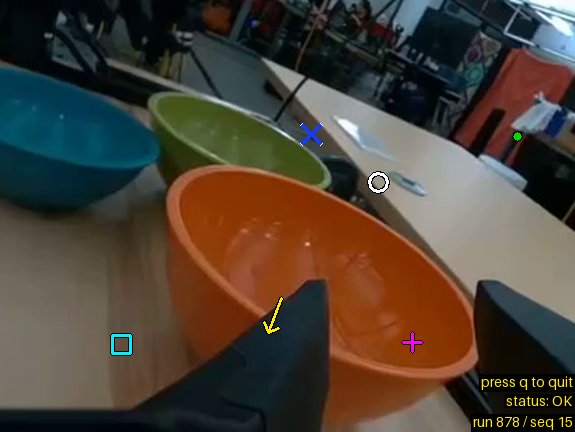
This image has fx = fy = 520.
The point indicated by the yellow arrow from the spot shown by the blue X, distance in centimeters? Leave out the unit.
89.3

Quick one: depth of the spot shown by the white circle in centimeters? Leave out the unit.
78.5

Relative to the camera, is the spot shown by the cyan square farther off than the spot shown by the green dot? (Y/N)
N

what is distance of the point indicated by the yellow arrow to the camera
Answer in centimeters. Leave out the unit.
8.2

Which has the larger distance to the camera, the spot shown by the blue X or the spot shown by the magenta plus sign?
spot shown by the blue X

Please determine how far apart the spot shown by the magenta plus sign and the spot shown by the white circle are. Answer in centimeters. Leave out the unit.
45.4

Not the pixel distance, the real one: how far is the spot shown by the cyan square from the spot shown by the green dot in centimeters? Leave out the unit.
356.7

